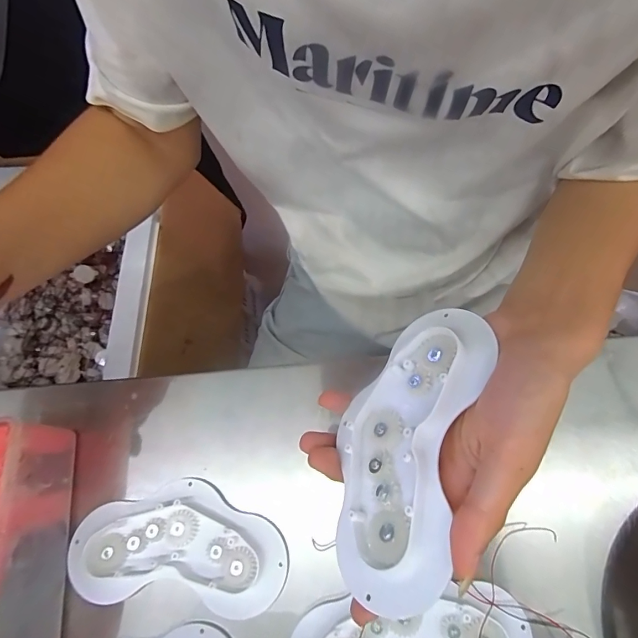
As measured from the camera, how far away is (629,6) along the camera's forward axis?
174 millimetres

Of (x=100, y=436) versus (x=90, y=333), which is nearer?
(x=100, y=436)

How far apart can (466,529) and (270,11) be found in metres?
0.28

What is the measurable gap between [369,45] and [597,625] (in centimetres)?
40.3

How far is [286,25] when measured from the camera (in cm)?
23.2

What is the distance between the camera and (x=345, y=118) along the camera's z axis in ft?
0.96

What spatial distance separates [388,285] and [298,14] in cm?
25.0

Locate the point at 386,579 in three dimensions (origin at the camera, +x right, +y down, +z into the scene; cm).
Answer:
(3.2, 11.9, 18.0)

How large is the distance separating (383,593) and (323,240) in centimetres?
32.5

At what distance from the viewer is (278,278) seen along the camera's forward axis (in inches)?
43.62

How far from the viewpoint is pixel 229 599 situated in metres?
0.28

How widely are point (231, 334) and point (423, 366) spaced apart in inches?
19.34

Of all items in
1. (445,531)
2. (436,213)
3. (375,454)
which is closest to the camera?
(445,531)

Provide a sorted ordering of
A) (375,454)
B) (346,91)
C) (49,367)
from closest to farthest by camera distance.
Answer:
(375,454) → (346,91) → (49,367)

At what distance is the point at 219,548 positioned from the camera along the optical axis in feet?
0.92

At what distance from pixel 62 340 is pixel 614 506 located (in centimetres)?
82.1

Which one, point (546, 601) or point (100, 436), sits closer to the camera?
point (546, 601)

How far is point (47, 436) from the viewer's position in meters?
0.30

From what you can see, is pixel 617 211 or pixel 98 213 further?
pixel 98 213

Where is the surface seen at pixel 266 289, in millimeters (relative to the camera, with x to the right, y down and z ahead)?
(-132, -77, 1100)

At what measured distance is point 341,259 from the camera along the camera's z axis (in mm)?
429

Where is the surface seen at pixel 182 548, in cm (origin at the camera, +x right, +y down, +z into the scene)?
(-9.3, 16.0, 28.9)

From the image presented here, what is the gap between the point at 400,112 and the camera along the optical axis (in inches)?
10.35
